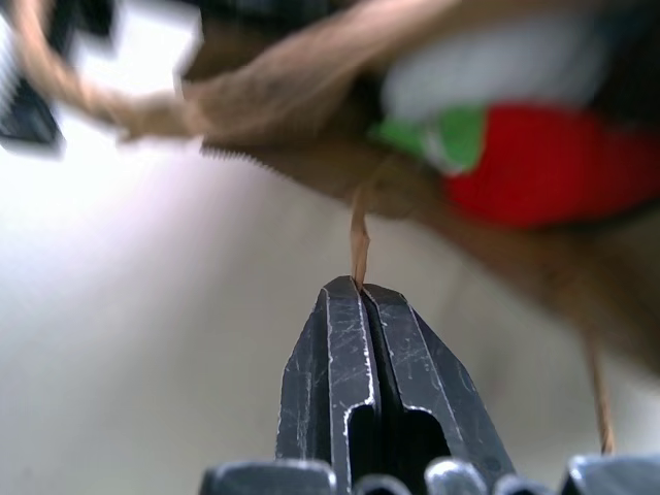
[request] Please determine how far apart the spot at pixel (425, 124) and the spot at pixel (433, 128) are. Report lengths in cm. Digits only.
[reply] 0.3
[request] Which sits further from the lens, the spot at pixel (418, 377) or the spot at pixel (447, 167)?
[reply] spot at pixel (447, 167)
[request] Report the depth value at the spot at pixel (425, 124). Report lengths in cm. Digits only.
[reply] 13.5
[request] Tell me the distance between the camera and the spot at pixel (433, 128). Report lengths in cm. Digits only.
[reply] 13.4
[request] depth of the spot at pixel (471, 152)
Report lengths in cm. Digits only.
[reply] 13.5
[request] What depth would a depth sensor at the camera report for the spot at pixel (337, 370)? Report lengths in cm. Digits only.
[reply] 6.3
